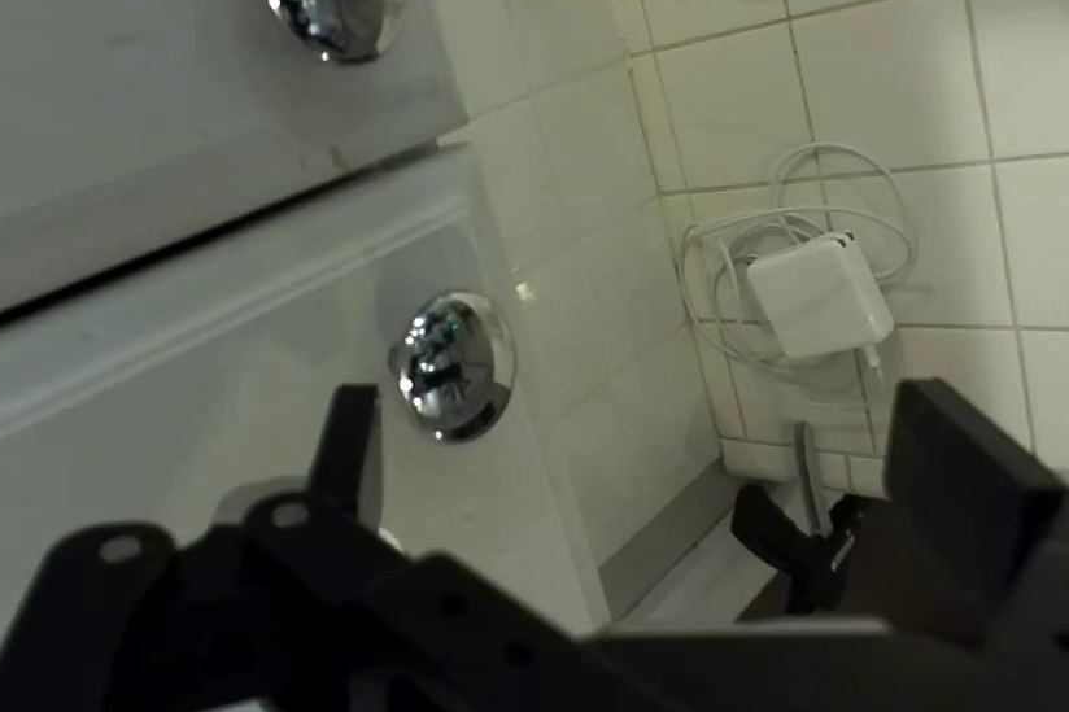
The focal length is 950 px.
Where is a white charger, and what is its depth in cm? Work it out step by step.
Pixel: (816, 291)
Edges: (774, 331), (878, 284)
Size in pixels = sqrt((878 - 774)^2 + (331 - 284)^2) = 114 px
Actual size ≈ 8.0 cm
Depth = focal length * actual size / size in pixels = 950 * 8.0 / 114 = 66.7 cm
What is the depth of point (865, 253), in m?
0.658
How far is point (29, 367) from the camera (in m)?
0.155
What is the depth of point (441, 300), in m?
0.192
